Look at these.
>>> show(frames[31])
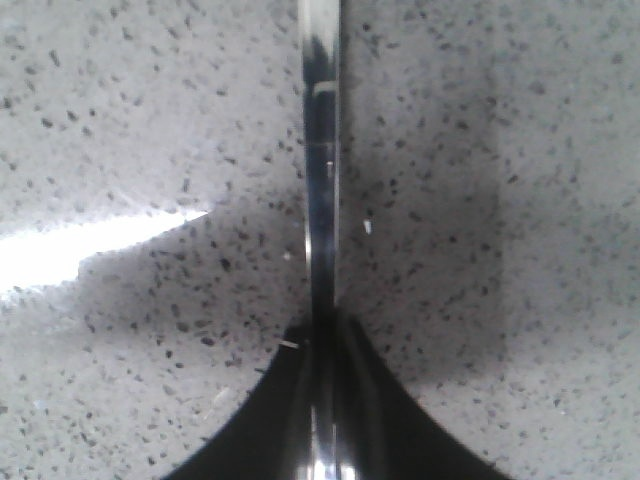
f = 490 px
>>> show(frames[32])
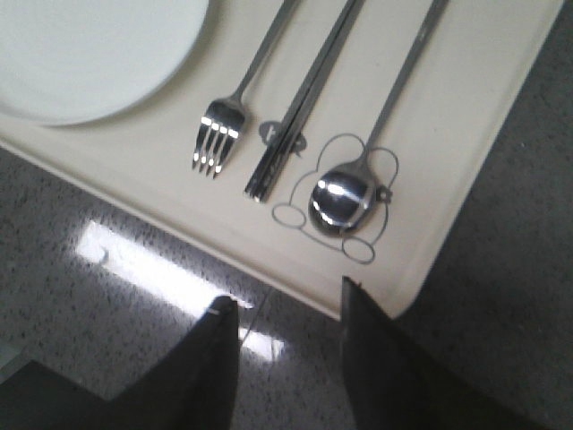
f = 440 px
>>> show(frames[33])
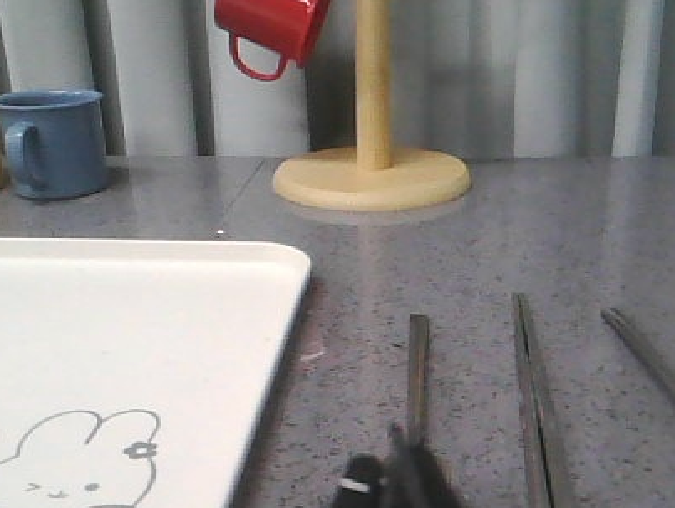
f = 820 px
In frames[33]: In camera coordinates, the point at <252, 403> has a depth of 32.2 cm.
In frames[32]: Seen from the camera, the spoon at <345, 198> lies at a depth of 25.8 cm.
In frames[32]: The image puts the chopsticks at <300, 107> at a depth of 27.6 cm.
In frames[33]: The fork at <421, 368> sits 34.5 cm from the camera.
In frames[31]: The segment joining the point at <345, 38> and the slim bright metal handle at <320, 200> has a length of 3.6 cm.
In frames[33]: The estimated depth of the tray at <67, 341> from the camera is 38.0 cm.
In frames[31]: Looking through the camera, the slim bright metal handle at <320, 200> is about 11.4 cm away.
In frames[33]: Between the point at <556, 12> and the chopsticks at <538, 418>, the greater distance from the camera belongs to the point at <556, 12>.
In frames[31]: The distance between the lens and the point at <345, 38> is 10.6 cm.
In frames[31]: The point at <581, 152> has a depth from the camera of 11.8 cm.
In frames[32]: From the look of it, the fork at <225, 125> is 26.8 cm from the camera.
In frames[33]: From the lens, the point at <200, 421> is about 31.1 cm away.
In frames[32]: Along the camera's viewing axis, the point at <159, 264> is 27.0 cm out.
